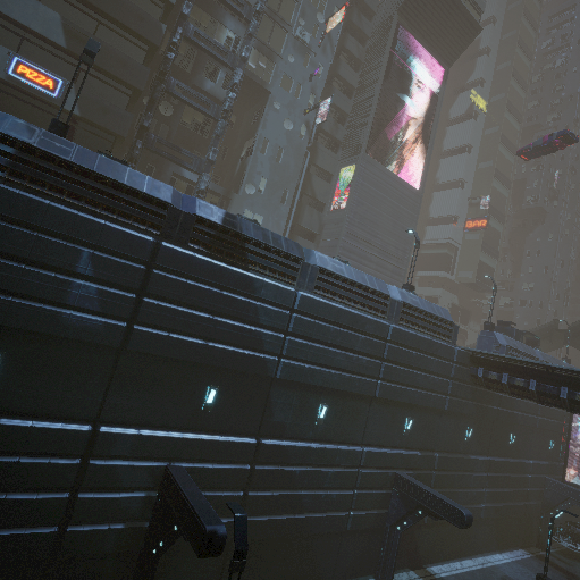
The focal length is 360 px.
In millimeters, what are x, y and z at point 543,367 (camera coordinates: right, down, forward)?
(14349, 4300, 21843)

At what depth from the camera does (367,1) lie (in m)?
35.6

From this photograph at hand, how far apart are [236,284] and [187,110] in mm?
19016

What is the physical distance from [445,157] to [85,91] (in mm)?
57030

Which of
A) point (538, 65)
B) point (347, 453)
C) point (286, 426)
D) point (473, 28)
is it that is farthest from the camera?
point (538, 65)

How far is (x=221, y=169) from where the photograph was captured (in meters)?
30.8

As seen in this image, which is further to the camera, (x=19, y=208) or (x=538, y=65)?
(x=538, y=65)

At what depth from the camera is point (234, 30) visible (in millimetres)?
25917

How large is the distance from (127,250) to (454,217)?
2178 inches

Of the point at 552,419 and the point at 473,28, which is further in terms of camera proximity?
the point at 473,28

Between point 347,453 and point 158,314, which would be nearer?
point 158,314

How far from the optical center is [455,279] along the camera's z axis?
185 feet

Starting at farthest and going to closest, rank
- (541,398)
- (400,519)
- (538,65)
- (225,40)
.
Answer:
(538,65) > (225,40) > (541,398) > (400,519)

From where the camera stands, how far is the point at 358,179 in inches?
1261

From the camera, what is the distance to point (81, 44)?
1782cm

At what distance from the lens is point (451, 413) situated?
2221cm

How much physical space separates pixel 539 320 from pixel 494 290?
40.8 metres

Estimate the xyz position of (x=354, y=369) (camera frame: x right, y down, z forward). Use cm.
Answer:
(292, 358, 1713)

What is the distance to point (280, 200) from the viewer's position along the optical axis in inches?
1151

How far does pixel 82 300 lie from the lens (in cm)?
1044

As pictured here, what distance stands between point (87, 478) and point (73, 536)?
5.31 ft

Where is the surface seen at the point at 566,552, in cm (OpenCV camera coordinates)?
(2066, 1952, 2979)

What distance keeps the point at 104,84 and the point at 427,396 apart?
80.7 ft
